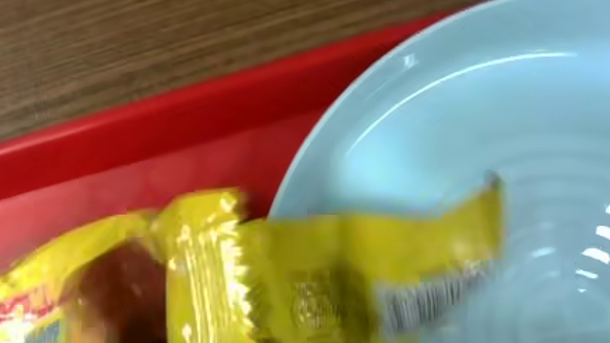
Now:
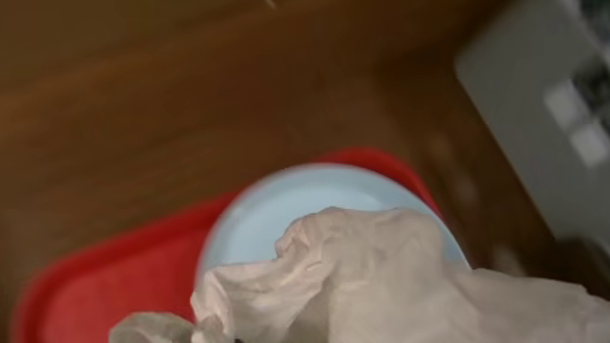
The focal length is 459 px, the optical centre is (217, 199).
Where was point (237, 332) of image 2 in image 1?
moved
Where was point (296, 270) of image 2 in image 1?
moved
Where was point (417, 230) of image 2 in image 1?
moved
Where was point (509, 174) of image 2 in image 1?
out of view
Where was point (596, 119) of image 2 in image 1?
out of view
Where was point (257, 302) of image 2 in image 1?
moved
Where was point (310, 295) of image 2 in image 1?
moved
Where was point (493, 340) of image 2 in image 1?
out of view
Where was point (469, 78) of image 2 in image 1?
out of view
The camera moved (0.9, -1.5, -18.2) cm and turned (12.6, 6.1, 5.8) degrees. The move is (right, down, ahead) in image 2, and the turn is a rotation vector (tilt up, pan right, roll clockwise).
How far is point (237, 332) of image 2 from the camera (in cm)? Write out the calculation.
In image 1: it moved, so can't triangulate
Depth ≈ 11.3 cm
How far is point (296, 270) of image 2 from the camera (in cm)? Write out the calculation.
In image 1: it moved, so can't triangulate
Depth ≈ 11.5 cm
